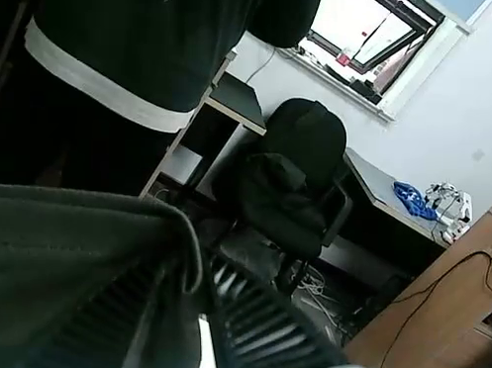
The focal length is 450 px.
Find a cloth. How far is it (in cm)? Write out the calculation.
Pixel: (407, 192)
Opposite edges: (397, 181), (428, 219)
Size in pixels = √((428 - 397)² + (219 - 181)²) = 49 px
Physical size ≈ 24.9 cm
Distance from the camera = focal length × physical size / size in pixels = 450 × 24.9 / 49 = 228.7 cm
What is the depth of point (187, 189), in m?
2.245
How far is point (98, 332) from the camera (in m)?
0.093
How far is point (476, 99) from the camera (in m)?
2.180
